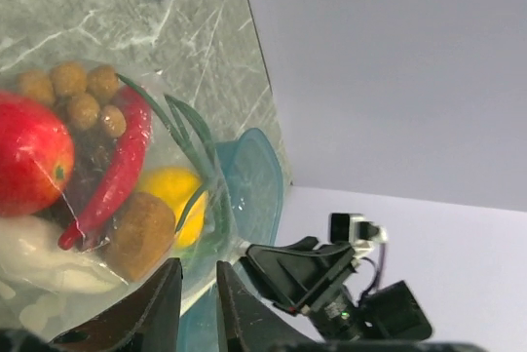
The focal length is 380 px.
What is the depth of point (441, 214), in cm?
90.6
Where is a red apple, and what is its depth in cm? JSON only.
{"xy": [4, 152], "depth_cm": 22.1}
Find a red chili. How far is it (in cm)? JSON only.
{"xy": [121, 177], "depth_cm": 27.9}
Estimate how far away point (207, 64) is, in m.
0.548
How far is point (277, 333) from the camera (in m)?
0.080
